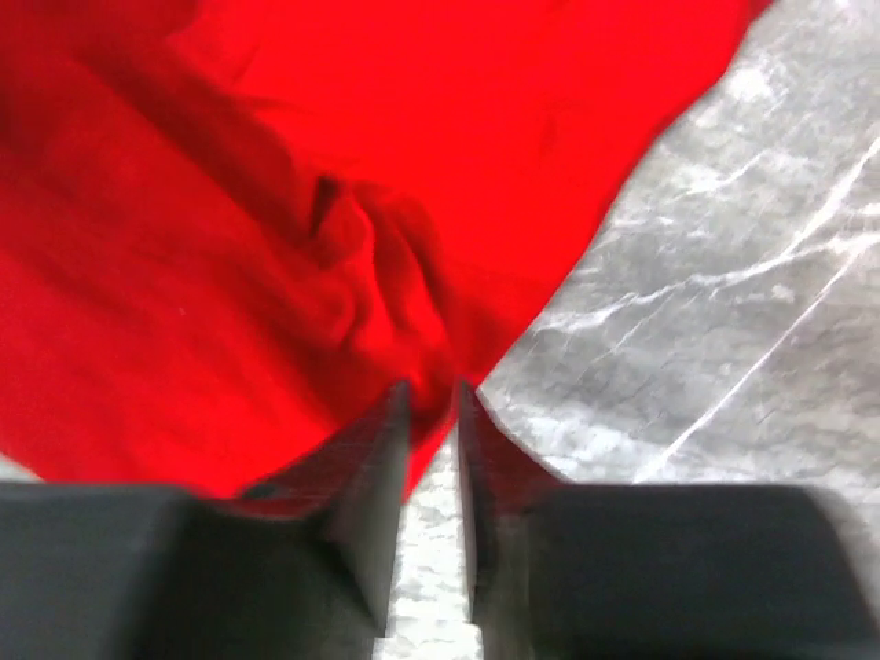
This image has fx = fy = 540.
Looking at the gripper, is the red cloth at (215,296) off to its left or its right? Use a full sentence.
Answer:
Horizontally, the red cloth is offset from the gripper to the left.
How far is it, along the gripper's heading, from the fingertips to the red cloth? Round it. Use a full sentence.
Answer:
The remaining forward travel before the fingers are even with the red cloth is 6 centimeters.
